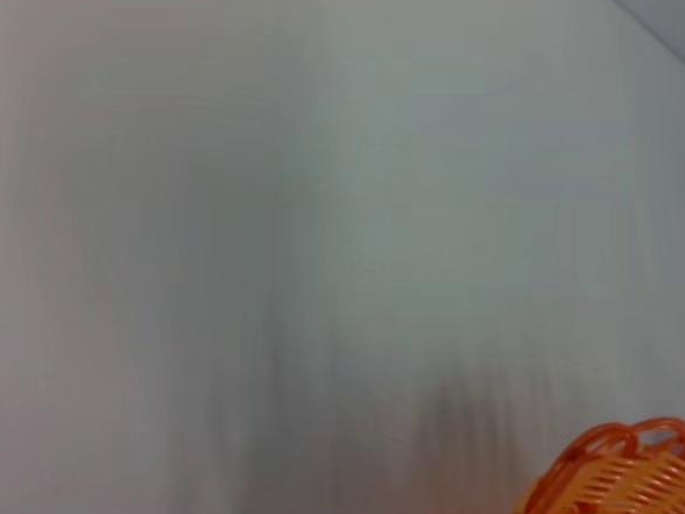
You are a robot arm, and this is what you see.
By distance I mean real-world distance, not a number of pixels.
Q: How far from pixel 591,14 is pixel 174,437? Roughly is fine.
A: 0.40m.
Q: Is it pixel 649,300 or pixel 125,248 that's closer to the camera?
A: Pixel 125,248.
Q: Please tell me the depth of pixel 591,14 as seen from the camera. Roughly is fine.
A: 0.45m.
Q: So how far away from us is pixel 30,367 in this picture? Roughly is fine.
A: 0.15m.
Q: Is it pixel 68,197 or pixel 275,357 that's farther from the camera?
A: Pixel 275,357.
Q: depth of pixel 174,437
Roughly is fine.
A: 0.17m.
